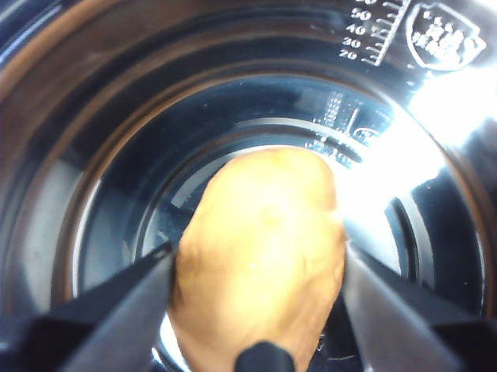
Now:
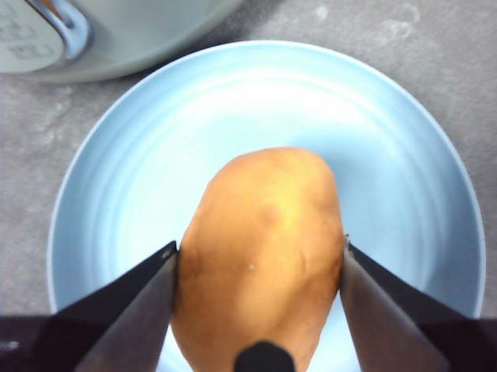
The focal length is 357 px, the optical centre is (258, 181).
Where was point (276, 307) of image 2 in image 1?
moved
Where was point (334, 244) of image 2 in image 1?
moved
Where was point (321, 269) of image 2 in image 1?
moved
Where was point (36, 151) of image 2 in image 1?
out of view
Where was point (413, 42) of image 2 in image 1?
out of view
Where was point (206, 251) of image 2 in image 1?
moved
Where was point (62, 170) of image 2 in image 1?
out of view
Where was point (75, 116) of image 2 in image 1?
out of view
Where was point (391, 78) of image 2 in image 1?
out of view
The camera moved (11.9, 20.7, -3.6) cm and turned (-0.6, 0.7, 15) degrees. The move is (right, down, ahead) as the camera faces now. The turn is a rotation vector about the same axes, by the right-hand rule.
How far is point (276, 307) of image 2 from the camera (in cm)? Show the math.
Same point in image 1: it moved, so can't triangulate
Depth ≈ 9.8 cm
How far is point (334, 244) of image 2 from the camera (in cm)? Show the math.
Same point in image 1: it moved, so can't triangulate
Depth ≈ 11.5 cm
